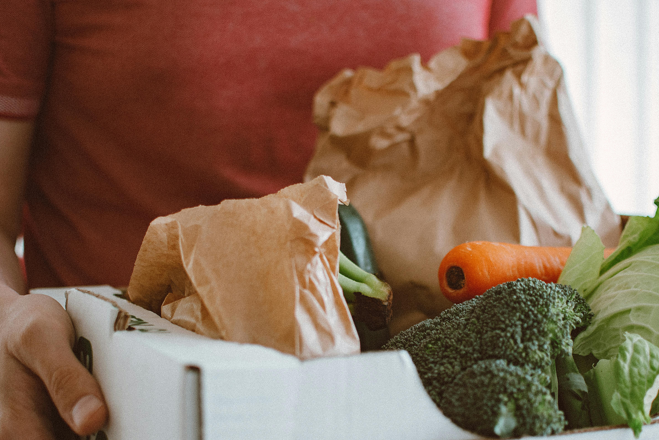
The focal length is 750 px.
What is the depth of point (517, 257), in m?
0.639
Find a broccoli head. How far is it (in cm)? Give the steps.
Position in the image: (498, 357)
Edge pixels: (427, 390), (590, 312)
Apparent span = √((590 - 427)² + (390 - 312)²) = 181 px
True span ≈ 10.4 cm
Distance from the camera = focal length × true span / apparent span = 750 × 10.4 / 181 = 43.1 cm
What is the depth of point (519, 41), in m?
0.710
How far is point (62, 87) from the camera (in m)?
0.741
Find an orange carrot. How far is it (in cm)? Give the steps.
Position in the image: (497, 266)
Edge pixels: (439, 274), (612, 249)
Apparent span = √((612 - 439)² + (274 - 249)²) = 175 px
True span ≈ 14.6 cm
Distance from the camera = focal length × true span / apparent span = 750 × 14.6 / 175 = 62.6 cm
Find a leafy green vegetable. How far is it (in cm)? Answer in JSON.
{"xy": [652, 304], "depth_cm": 52.5}
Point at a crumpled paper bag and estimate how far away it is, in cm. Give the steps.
Position in the image: (458, 159)
Edge pixels: (306, 174), (583, 147)
Apparent span = √((583 - 306)² + (174 - 147)²) = 278 px
True span ≈ 26.4 cm
Distance from the camera = focal length × true span / apparent span = 750 × 26.4 / 278 = 71.2 cm
